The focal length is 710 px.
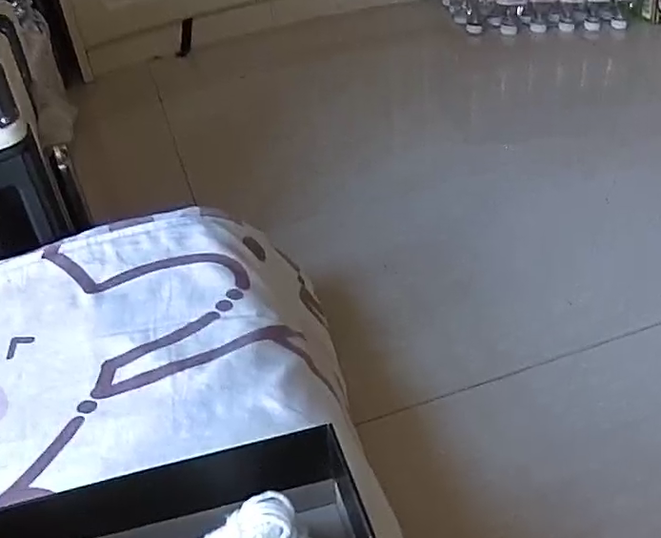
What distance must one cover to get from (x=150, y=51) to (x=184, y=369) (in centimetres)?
106.2

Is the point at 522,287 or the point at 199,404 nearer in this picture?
the point at 199,404

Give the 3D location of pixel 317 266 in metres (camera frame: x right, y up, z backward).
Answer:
(-0.014, 0.003, -0.806)

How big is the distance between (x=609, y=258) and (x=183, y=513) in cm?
60.2

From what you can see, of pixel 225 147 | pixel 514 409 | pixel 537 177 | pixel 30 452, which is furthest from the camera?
pixel 225 147

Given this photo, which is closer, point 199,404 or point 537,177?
point 199,404

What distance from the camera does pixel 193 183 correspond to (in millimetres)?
977

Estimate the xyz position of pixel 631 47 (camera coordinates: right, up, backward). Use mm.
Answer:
(573, 448, -1244)

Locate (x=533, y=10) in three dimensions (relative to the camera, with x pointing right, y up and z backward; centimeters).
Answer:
(38.0, 50.4, -125.6)

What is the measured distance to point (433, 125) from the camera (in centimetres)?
103.3

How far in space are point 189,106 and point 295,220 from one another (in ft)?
1.359

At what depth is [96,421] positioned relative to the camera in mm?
429

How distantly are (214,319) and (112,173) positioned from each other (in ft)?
2.035

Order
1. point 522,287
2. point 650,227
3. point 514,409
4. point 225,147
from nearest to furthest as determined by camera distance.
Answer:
1. point 514,409
2. point 522,287
3. point 650,227
4. point 225,147

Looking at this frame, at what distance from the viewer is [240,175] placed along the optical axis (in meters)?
0.975

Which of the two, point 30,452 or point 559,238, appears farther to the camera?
point 559,238

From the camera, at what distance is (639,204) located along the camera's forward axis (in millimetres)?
850

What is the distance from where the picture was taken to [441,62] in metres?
1.205

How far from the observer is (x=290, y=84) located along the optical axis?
3.885 feet

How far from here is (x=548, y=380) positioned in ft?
2.118

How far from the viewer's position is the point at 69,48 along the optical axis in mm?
1291

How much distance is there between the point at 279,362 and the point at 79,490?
0.179m

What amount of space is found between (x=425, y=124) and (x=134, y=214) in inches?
17.12
